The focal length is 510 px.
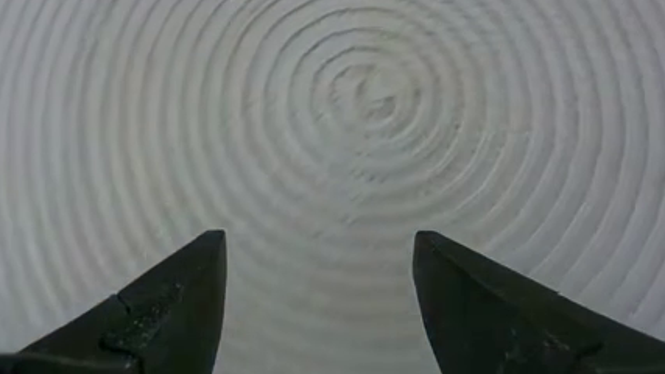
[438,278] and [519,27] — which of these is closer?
[438,278]

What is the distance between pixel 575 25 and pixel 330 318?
0.100 m

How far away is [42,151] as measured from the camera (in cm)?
12.7

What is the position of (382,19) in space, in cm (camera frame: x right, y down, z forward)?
(1.3, -4.6, 13.8)

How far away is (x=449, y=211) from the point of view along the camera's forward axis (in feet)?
0.430

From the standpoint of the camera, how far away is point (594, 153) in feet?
0.441

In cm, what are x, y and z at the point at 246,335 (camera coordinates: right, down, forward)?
(-2.1, 3.5, 12.0)

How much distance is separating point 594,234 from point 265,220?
0.081 metres

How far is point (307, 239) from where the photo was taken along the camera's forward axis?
0.413ft

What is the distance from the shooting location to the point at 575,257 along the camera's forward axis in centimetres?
13.1

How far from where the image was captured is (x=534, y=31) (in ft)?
0.461

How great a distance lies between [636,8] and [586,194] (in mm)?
53

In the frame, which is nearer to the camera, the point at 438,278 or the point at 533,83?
the point at 438,278

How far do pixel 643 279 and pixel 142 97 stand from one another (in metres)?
0.133

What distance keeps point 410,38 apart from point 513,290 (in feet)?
0.264

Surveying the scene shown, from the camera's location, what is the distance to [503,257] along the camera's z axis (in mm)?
130

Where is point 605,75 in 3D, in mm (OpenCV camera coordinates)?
(71, -29, 139)

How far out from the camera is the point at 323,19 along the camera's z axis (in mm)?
138

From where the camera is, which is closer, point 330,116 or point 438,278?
point 438,278

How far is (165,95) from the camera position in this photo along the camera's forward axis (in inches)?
5.13

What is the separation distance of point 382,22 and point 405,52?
11 mm
